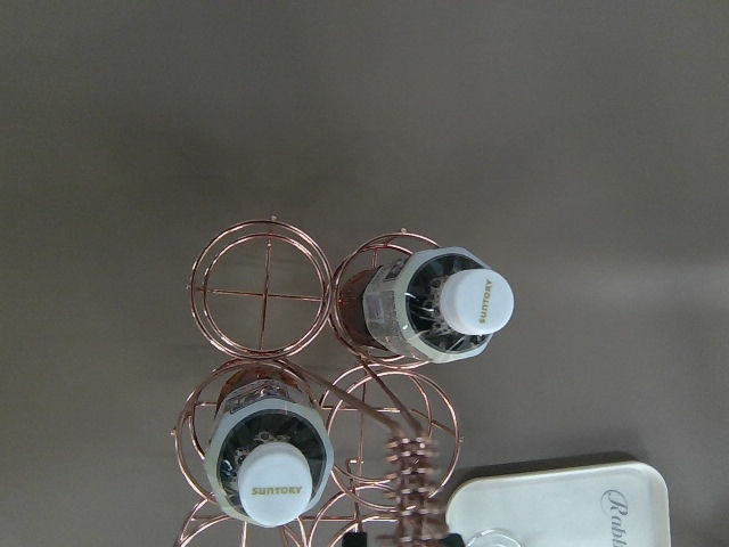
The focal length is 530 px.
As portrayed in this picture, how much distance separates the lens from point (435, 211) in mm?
521

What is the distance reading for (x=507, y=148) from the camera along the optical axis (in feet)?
1.72

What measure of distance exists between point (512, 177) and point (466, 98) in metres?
0.09

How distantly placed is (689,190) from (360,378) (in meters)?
0.39

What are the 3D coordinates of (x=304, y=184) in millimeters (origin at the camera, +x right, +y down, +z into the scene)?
(-57, -88, 504)

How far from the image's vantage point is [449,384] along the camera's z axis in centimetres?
52.1

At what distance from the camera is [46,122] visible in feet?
1.48

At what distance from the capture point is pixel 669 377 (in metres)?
0.56

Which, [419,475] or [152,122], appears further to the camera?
[152,122]

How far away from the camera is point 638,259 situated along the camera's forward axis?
54.6 centimetres

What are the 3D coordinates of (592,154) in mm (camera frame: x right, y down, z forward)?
(230, -124, 535)

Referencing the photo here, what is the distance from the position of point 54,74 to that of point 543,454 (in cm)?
57.8

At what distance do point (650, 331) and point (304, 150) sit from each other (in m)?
0.40

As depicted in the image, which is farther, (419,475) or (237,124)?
(237,124)

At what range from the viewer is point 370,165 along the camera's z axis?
0.51 m

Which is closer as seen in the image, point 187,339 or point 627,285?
point 187,339

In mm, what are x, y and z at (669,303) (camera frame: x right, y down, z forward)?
(317, 28, 552)

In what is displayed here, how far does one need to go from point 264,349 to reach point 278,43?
0.28m

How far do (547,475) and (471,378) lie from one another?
0.12m

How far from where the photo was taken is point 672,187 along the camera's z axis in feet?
1.80

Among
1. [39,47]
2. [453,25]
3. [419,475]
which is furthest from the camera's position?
[453,25]

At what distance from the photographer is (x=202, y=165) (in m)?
0.48

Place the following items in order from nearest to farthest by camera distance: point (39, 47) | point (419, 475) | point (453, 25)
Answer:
point (419, 475) → point (39, 47) → point (453, 25)
